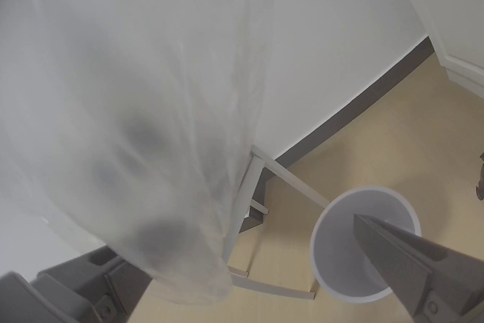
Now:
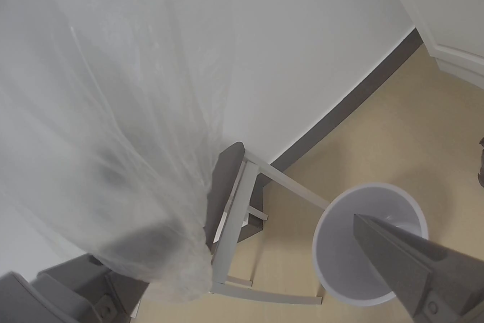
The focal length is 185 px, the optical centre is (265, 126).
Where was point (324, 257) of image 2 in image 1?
[321, 254]
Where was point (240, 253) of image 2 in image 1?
[239, 244]
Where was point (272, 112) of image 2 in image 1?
[280, 108]
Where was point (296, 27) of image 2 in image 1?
[310, 27]
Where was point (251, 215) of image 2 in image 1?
[253, 208]
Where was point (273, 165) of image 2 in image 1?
[277, 160]
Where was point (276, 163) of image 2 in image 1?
[281, 158]
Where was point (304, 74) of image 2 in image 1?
[314, 74]
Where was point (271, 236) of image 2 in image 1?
[270, 230]
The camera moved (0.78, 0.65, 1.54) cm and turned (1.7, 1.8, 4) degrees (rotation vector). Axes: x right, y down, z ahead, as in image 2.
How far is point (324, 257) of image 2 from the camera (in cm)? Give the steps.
Match in image 1: (321, 254)
Lens distortion: too large to triangulate
Estimated depth ~ 33.7 cm
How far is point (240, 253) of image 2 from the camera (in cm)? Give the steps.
Match in image 1: (239, 244)
Lens distortion: too large to triangulate
Estimated depth ~ 86.4 cm
